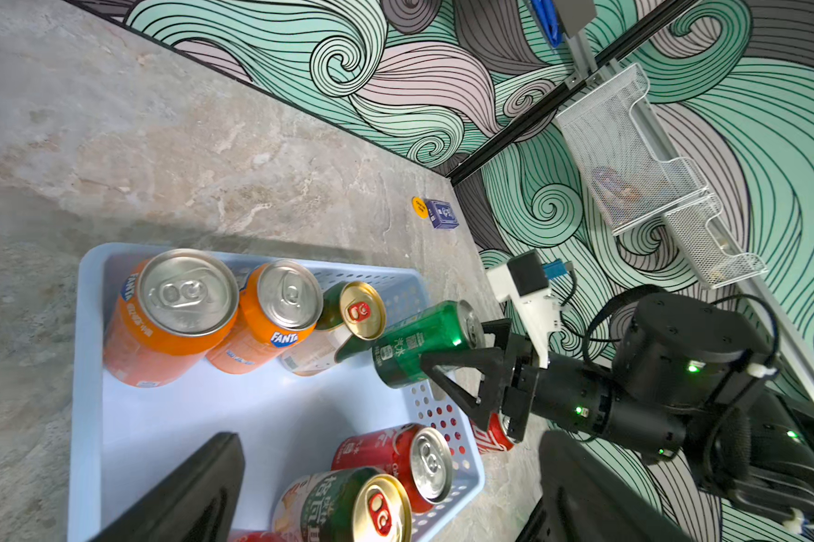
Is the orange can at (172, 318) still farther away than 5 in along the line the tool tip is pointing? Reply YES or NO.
NO

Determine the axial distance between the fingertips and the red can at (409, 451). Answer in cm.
roughly 10.4 cm

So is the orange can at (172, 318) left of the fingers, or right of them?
left

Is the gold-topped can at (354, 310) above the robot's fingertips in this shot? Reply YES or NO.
YES

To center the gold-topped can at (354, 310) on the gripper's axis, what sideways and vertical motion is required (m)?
0.032 m to the left, then 0.067 m down

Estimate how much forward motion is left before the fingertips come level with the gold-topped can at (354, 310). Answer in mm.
roughly 170 mm

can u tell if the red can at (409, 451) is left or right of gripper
right

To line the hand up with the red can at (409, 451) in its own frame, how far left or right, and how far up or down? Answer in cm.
1.6 cm to the right, then 15.3 cm down

